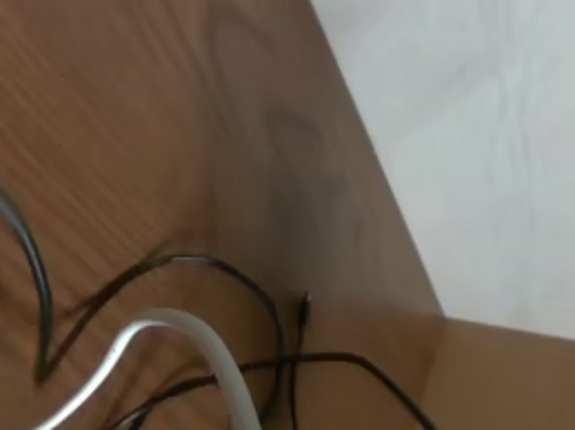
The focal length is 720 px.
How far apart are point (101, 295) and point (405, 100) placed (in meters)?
0.37

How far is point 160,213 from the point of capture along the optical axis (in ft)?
1.49

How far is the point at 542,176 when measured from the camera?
0.71 meters

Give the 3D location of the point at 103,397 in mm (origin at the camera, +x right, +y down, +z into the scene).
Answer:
(-111, 110, 427)

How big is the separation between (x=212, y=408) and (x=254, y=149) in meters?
0.20

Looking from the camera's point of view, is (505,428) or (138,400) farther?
(505,428)

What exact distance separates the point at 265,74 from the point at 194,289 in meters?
0.17

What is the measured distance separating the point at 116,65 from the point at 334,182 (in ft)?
1.06

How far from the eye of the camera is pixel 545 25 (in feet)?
1.77

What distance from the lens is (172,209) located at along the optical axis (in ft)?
1.52

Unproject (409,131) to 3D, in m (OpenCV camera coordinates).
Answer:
(0.119, -0.081, 0.720)

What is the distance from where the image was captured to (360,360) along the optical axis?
826 mm

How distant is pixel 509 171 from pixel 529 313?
38.9 cm

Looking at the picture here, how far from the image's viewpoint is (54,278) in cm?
37.9

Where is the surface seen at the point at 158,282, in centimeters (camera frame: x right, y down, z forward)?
(-8.3, 4.4, 46.0)

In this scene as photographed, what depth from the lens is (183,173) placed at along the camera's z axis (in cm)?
47.0

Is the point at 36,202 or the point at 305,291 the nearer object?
the point at 36,202

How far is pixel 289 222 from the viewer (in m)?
0.62

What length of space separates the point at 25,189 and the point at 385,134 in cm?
45.1

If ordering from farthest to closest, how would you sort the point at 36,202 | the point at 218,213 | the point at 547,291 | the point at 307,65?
the point at 547,291 → the point at 307,65 → the point at 218,213 → the point at 36,202

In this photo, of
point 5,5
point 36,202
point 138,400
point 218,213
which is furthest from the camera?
point 218,213

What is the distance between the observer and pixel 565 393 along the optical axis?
3.390 feet

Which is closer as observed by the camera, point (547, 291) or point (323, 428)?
point (323, 428)
